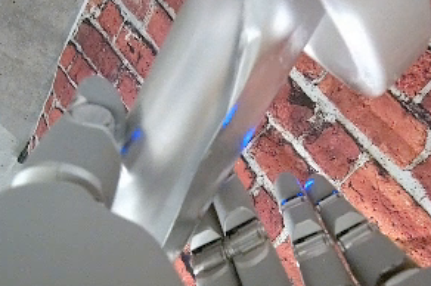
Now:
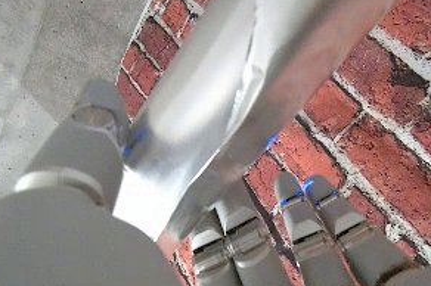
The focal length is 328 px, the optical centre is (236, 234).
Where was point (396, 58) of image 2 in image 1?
[293, 81]
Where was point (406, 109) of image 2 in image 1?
[299, 125]
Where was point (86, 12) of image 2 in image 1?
[20, 11]
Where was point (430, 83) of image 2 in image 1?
[316, 104]
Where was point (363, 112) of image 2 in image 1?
[269, 125]
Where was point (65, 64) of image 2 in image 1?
[0, 60]
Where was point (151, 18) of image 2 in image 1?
[87, 20]
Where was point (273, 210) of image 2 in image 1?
hidden
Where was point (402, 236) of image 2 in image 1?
hidden
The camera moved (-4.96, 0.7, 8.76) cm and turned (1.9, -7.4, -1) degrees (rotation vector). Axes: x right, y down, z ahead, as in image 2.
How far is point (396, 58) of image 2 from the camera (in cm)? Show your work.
Match in image 1: (293, 81)
Lens distortion: small, but non-square pixels can throw off triangulation
Depth by eye ≈ 44.0 cm
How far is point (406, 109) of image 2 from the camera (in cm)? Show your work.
Match in image 1: (299, 125)
Lens distortion: small, but non-square pixels can throw off triangulation
Depth by eye ≈ 42.6 cm
